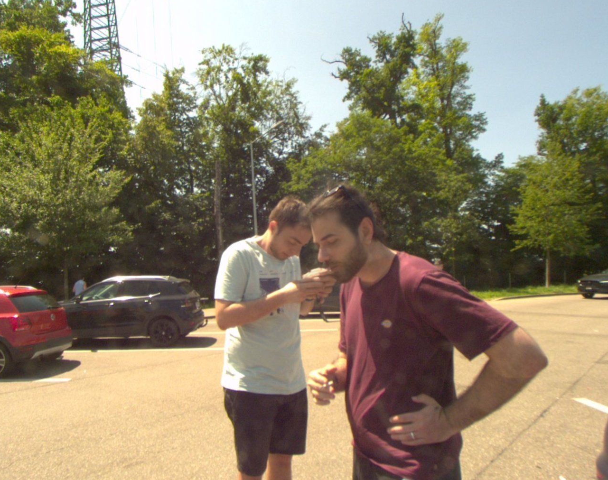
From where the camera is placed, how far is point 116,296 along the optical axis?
9159 millimetres

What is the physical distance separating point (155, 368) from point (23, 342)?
2.26m

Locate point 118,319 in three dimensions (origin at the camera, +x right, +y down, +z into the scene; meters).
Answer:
(-4.07, 1.75, 8.98)

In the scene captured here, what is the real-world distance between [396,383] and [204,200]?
92.4 feet

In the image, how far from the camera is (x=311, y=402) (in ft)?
3.80

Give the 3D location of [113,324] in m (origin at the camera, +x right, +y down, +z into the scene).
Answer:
(-4.18, 1.85, 8.92)

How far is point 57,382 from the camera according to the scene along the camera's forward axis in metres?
6.53

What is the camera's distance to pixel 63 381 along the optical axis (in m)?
6.59

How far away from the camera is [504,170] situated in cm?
4190

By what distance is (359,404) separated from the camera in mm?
1306

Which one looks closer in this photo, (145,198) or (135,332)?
(135,332)

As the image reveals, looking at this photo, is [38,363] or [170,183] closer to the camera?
[38,363]

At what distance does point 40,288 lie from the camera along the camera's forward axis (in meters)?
20.5

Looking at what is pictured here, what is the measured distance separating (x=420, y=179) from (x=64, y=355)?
2594 centimetres

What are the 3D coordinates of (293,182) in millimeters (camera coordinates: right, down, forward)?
(-829, -3590, 28259)

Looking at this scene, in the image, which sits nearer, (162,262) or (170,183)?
(162,262)

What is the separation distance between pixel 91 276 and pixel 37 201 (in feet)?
23.8

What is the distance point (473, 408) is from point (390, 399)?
0.22 meters

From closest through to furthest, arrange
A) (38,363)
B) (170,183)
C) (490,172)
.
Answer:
(38,363) < (170,183) < (490,172)

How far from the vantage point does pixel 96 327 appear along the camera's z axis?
350 inches

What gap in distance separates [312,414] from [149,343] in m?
10.3

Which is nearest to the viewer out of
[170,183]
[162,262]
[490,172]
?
[162,262]

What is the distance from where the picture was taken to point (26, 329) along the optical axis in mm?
6450
